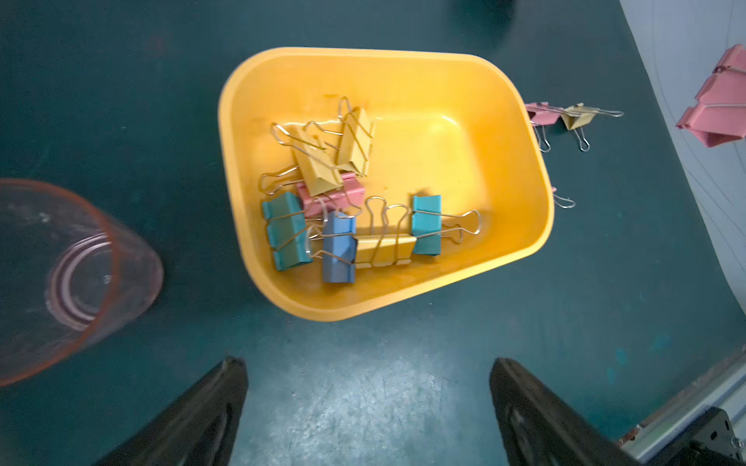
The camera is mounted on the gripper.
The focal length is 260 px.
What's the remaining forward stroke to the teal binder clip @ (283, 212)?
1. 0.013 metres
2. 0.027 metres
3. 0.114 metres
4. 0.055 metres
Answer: 3
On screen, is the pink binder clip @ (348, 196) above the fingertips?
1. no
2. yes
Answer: 2
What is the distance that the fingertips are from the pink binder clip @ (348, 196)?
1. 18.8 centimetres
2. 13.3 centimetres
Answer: 2
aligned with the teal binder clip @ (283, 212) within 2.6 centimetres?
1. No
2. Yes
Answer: 1
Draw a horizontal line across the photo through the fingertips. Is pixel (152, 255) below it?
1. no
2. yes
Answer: 1
